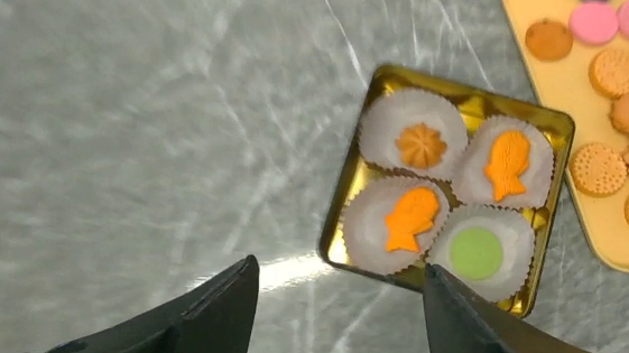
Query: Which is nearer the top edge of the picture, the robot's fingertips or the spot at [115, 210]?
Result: The spot at [115, 210].
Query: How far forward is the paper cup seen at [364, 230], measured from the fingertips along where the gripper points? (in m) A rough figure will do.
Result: 0.13 meters.
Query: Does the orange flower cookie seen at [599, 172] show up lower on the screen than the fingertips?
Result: No.
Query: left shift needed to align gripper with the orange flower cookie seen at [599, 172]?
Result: No.
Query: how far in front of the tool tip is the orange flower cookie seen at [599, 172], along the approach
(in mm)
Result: 196 millimeters.
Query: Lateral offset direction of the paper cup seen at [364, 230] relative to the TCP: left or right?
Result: Right.
